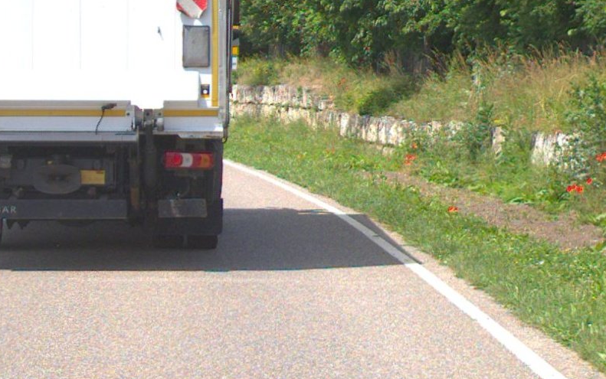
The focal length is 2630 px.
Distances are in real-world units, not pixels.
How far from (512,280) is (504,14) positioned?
99.4 feet

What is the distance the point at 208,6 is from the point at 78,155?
304cm

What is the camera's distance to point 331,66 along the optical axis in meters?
68.7

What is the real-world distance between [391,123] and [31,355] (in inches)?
1547

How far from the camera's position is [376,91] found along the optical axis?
189ft

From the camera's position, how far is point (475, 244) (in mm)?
21384

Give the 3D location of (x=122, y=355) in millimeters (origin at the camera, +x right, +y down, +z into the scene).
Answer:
(-944, 864, 13754)

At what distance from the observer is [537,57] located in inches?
1750

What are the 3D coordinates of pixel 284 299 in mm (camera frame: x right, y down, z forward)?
(-119, 715, 17219)

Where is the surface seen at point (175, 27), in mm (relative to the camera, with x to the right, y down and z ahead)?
(-915, -1158, 18853)

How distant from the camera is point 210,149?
754 inches

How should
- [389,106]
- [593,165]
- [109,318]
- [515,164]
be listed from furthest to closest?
[389,106], [515,164], [593,165], [109,318]

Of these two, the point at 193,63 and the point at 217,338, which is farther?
the point at 193,63

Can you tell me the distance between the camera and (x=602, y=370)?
13371 millimetres

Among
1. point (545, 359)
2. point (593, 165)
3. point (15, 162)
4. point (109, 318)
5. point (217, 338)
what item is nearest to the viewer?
point (545, 359)

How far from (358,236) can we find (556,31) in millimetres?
22228

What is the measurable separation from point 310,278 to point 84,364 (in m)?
5.68

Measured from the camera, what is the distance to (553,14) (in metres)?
44.0

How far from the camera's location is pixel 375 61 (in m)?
62.3

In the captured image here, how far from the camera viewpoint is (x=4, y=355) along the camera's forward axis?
13767 millimetres

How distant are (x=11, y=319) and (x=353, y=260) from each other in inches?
217

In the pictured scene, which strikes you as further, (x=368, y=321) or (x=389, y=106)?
(x=389, y=106)
